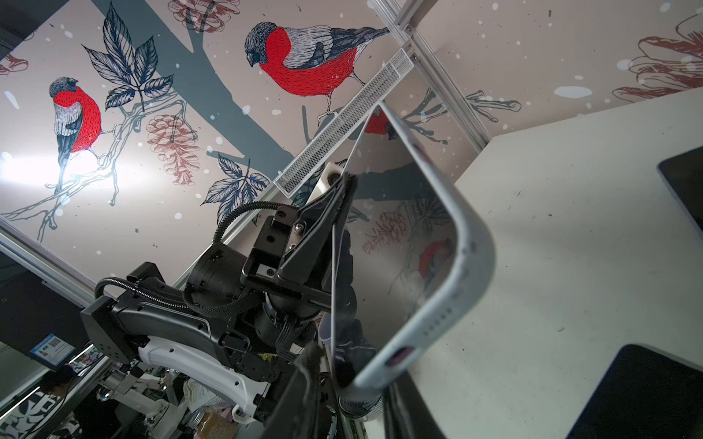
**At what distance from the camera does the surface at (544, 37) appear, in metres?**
In camera coordinates, the surface at (544, 37) has a depth of 0.491 metres.

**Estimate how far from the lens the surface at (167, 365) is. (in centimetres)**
Seen from the camera, the surface at (167, 365) lies at a depth of 36.6 centimetres.

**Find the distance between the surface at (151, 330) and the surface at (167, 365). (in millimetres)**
The actual distance between the surface at (151, 330) and the surface at (167, 365) is close to 84 millimetres.

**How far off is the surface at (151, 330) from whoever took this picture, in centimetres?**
The range from the camera to the surface at (151, 330) is 31.9 centimetres.

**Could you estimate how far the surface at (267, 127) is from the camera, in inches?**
The z-distance from the camera to the surface at (267, 127) is 26.3 inches.

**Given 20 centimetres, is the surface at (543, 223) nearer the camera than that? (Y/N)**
N

